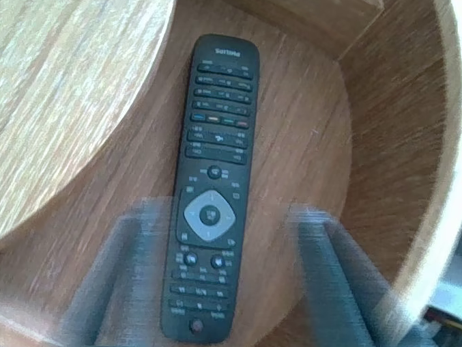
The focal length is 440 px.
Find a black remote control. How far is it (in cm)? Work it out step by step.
Pixel: (211, 184)
Edge pixels: (193, 342), (229, 37)
Span in the image = √((229 − 193)² + (342 − 37)²) = 307 px
Physical span ≈ 21.5 cm
Distance = focal length × physical span ÷ span in the image = 440 × 21.5 ÷ 307 = 30.8 cm
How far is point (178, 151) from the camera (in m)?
0.315
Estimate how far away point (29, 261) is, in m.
0.299
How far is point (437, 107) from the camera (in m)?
0.241
